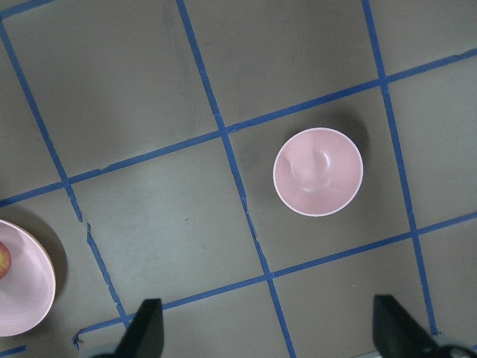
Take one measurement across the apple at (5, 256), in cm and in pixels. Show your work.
Physical span ≈ 4.2 cm
Edges: (5, 246), (5, 274)
Span in pixels = 274 - 246 = 28 px
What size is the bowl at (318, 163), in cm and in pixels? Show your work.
Physical span ≈ 11.9 cm
Edges: (273, 171), (362, 171)
Span in pixels = 362 - 273 = 89 px
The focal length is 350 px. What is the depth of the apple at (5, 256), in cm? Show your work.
Distance = focal length · physical span / span in pixels = 350 · 4.2 / 28 = 52.5 cm
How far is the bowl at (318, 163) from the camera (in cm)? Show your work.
Distance = focal length · physical span / span in pixels = 350 · 11.9 / 89 = 46.8 cm
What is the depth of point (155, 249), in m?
0.538
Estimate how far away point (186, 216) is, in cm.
52.8
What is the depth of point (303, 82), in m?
0.487
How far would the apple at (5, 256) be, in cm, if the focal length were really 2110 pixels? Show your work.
Distance = focal length · physical span / span in pixels = 2110 · 4.2 / 28 = 316.5 cm
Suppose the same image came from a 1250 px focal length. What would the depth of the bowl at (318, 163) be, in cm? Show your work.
Distance = focal length · physical span / span in pixels = 1250 · 11.9 / 89 = 167.1 cm
